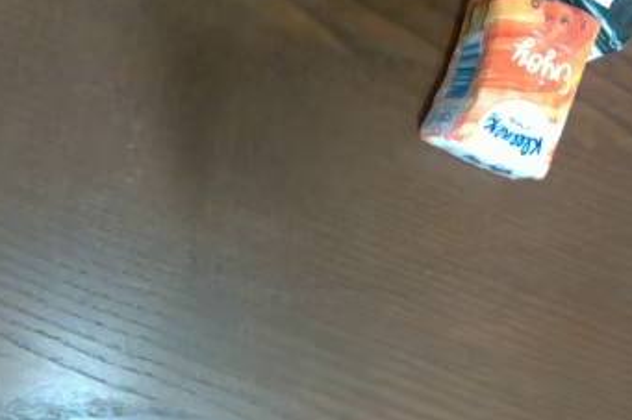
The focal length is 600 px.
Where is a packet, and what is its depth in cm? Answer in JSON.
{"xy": [497, 119], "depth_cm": 25.1}
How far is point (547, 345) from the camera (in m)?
0.306
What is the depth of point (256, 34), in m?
0.264
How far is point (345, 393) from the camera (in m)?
0.294
